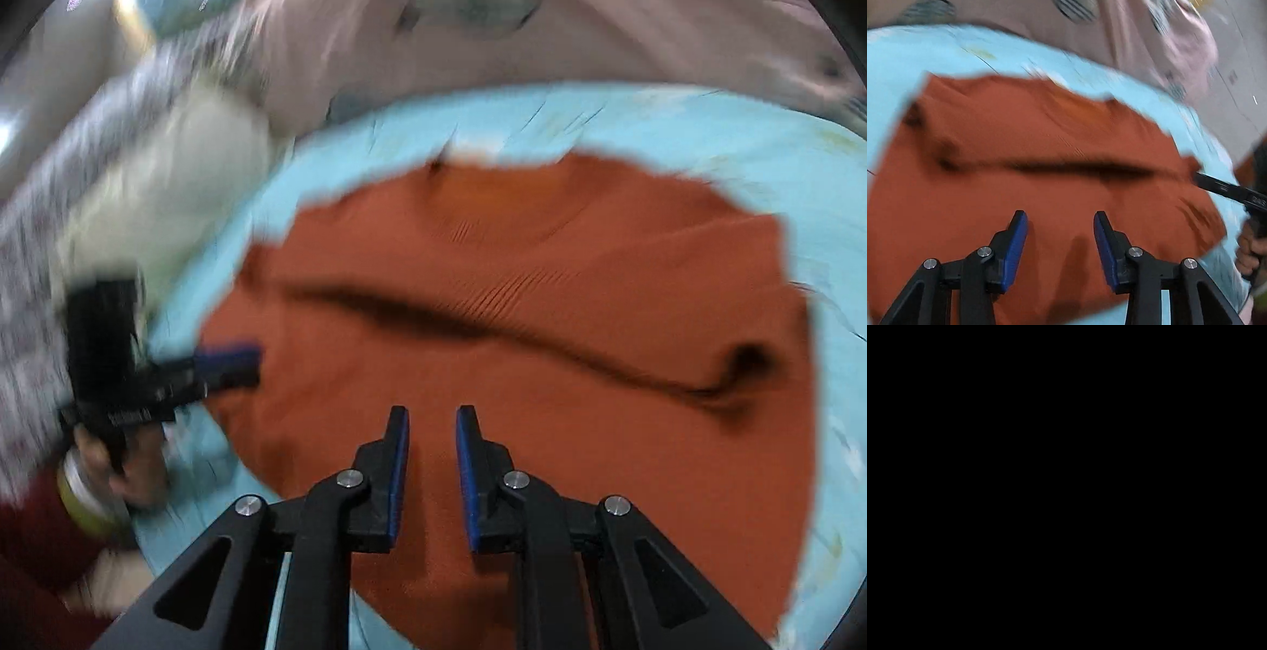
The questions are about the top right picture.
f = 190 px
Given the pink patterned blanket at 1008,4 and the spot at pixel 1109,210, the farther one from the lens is the pink patterned blanket at 1008,4.
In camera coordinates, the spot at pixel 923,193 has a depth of 120 mm.
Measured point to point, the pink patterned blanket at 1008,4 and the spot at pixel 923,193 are 388 mm apart.
